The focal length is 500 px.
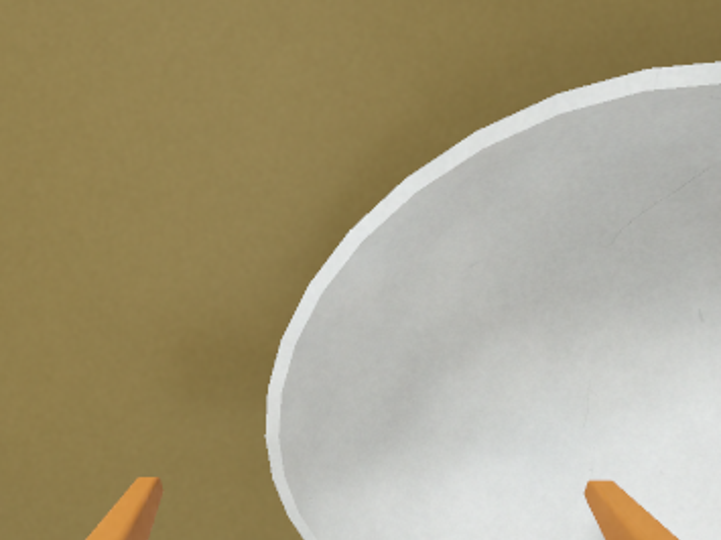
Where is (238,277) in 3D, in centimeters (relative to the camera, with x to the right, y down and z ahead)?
(-3.3, 0.3, 13.0)

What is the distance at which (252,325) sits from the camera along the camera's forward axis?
13.6 centimetres

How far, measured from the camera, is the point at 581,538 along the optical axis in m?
0.151

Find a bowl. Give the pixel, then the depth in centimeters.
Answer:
[630, 346], 13.9 centimeters

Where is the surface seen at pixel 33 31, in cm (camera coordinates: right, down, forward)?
(-7.1, -5.0, 10.8)

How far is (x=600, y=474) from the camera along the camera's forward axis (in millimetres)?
153

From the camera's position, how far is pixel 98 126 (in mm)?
116

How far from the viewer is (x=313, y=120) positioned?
0.118 meters

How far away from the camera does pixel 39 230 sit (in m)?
0.123

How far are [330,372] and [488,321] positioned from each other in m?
0.044

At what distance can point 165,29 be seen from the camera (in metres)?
0.110

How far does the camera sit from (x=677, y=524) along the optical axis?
0.479ft
